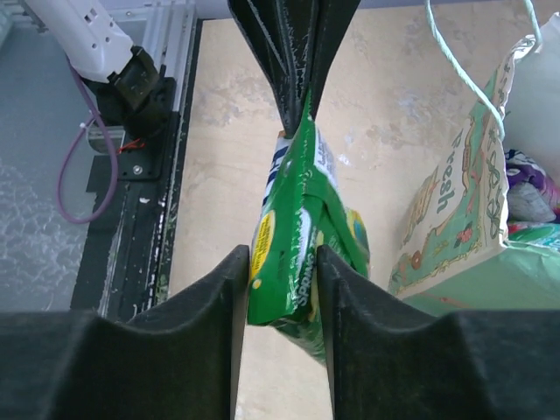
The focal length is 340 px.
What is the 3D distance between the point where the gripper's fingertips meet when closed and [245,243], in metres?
0.338

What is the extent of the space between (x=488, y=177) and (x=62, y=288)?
1.715ft

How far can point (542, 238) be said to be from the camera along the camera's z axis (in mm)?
290

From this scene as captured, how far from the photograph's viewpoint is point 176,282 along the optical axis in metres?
0.470

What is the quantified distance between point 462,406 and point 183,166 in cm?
54.2

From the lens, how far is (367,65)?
0.586 metres

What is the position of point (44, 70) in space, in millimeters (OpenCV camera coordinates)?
(-455, -271, 638)

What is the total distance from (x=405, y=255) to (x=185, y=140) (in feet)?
1.261

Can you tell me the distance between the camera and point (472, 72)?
564 mm

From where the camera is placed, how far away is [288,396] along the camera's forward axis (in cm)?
40.5

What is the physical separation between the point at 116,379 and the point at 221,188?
0.486m

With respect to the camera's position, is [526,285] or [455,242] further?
[455,242]

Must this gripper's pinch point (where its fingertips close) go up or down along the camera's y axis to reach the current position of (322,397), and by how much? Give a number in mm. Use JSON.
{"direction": "down", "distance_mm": 200}

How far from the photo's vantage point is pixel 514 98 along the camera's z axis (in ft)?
1.072

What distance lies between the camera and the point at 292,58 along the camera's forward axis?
6.03 inches

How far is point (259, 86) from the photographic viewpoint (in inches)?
23.15

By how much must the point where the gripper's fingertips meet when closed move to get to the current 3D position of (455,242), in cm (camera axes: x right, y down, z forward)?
(13.0, 0.5, 10.9)

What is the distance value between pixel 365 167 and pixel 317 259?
40.2cm

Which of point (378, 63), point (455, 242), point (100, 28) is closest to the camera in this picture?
point (455, 242)

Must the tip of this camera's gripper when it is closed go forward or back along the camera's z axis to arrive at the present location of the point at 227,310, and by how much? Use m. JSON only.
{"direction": "back", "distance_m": 0.054}

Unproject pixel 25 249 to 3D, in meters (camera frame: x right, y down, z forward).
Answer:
(-0.381, 0.051, 0.497)

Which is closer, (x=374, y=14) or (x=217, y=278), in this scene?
(x=217, y=278)

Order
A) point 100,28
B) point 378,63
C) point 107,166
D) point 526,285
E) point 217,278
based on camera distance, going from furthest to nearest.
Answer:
point 378,63 → point 107,166 → point 100,28 → point 526,285 → point 217,278

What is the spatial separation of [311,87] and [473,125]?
200 millimetres

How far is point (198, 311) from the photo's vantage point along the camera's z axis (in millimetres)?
78

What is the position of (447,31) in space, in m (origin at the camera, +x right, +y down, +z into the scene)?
(0.287, -0.324, 0.602)

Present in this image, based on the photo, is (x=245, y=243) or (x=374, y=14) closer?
(x=245, y=243)
